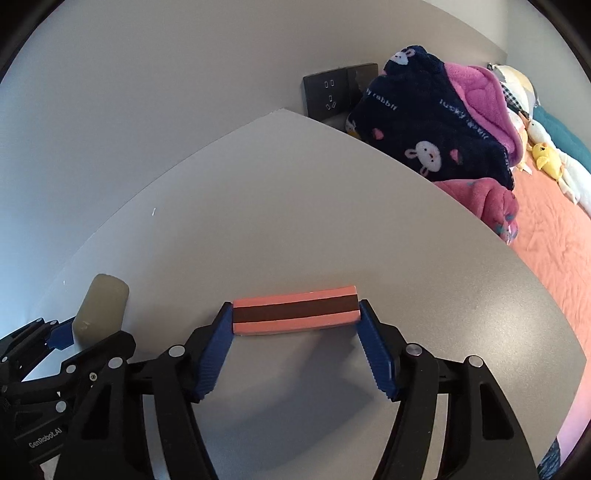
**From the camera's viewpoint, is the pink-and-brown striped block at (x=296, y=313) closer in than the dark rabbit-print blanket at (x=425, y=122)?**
Yes.

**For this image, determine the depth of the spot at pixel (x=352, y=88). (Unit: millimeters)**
303 mm.

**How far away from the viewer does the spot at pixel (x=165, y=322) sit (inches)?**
5.3 in.

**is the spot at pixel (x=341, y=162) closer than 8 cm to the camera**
No.

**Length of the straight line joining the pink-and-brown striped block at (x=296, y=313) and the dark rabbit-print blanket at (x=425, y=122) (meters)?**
0.292 m.

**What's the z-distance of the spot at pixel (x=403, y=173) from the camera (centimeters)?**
17.6 cm.

